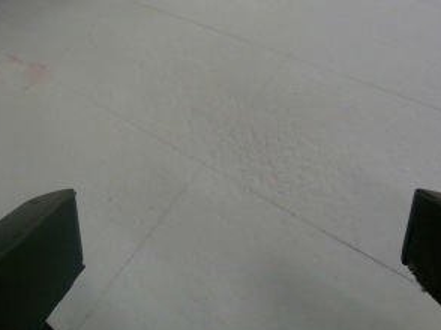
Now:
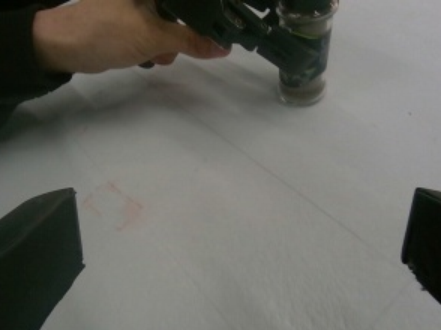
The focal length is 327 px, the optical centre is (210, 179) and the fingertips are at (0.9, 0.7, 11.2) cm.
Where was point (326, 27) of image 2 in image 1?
out of view
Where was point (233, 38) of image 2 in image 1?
out of view
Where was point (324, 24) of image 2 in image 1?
out of view
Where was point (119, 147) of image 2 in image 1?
[13, 26]
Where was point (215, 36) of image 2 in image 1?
out of view
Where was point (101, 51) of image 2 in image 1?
out of view
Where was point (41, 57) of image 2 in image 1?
out of view
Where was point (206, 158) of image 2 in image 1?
[101, 14]
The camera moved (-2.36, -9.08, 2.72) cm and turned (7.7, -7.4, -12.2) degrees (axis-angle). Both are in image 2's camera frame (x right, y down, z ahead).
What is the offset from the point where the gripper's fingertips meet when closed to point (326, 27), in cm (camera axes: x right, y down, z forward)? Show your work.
Match in image 1: out of view, so can't triangulate
Depth by eye ≈ 22.3 cm
Right of the camera = (x − centre x) × depth ÷ focal length = (326 − 210) × 22.3 ÷ 327 = 7.9 cm
Down from the camera = (y − centre y) × depth ÷ focal length = (27 − 179) × 22.3 ÷ 327 = -10.4 cm
Offset = (right, down, depth) − fingertips = (7.9, -10.4, 22.3) − (0.9, 0.7, 11.2) = (7.0, -11.1, 11.1) cm
Between the fingers? no
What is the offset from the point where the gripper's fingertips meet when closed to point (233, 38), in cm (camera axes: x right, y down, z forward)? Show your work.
Match in image 1: out of view, so can't triangulate
Depth by eye ≈ 20.9 cm
Right of the camera = (x − centre x) × depth ÷ focal length = (233 − 210) × 20.9 ÷ 327 = 1.5 cm
Down from the camera = (y − centre y) × depth ÷ focal length = (38 − 179) × 20.9 ÷ 327 = -9.0 cm
Offset = (right, down, depth) − fingertips = (1.5, -9.0, 20.9) − (0.9, 0.7, 11.2) = (0.6, -9.7, 9.7) cm
Between the fingers? no
